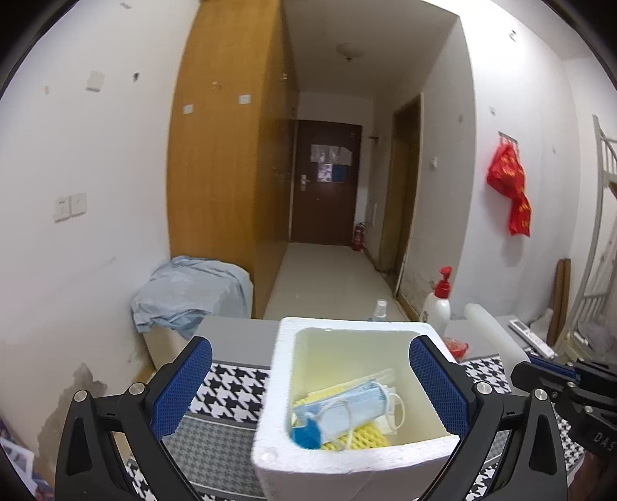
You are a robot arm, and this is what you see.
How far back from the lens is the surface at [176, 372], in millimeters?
76 mm
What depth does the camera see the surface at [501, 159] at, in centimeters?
97.0 cm
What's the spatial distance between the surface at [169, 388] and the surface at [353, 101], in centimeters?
420.4 cm
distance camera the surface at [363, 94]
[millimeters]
2946 mm
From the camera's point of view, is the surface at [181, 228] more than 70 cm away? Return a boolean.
true
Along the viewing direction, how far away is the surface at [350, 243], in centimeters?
398.5 cm
